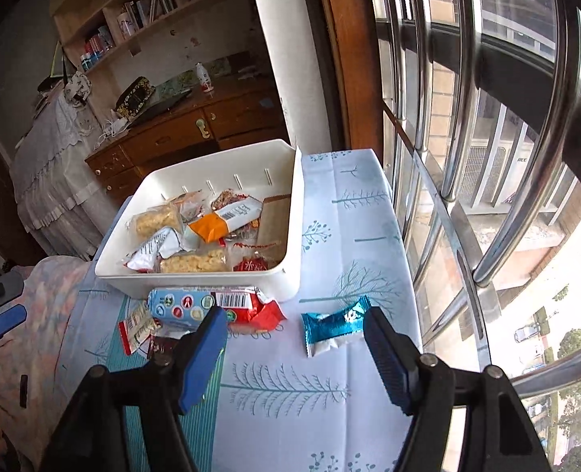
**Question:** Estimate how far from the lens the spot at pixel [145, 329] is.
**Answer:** Looks like 0.294 m.

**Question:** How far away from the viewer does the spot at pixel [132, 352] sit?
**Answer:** Maybe 0.284 m.

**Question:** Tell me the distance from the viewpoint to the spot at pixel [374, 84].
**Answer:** Close to 0.474 m.

